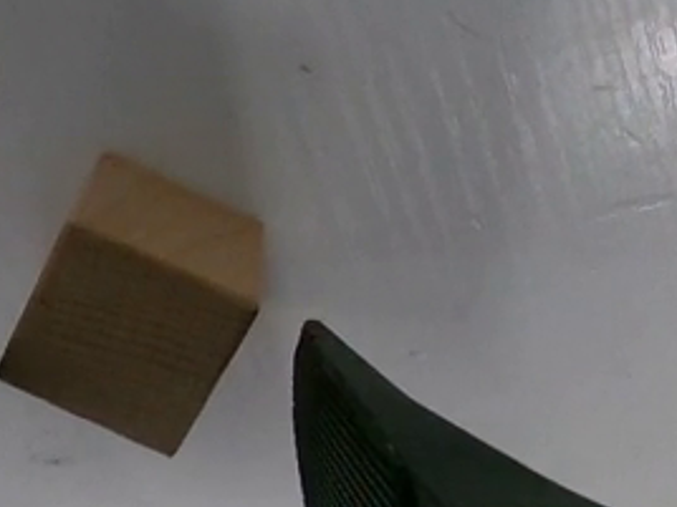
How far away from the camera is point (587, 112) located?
0.516ft

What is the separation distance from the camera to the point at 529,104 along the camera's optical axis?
15.6 centimetres

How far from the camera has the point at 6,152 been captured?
154 mm

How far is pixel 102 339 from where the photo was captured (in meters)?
0.136

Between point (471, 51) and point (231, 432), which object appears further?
point (231, 432)

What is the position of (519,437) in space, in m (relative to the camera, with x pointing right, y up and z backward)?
(0.031, -0.032, -0.182)

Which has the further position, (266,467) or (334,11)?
(266,467)

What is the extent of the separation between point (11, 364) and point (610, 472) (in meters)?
0.108

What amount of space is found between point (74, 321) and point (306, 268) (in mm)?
45

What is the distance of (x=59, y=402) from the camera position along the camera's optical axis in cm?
14.0

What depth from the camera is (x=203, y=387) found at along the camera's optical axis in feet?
0.460

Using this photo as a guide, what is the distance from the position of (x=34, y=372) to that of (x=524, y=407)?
0.086 meters

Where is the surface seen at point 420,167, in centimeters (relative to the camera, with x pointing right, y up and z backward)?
(1.2, 1.4, -16.0)

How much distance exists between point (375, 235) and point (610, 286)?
3.9 centimetres

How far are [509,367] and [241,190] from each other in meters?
0.055

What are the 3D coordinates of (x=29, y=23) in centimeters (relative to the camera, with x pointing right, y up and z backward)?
(-4.7, 3.5, -14.5)

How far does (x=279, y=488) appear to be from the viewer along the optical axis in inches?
7.27

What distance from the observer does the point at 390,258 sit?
0.545 ft

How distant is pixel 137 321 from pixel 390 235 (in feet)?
0.156

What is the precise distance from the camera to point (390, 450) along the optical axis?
3.85 inches
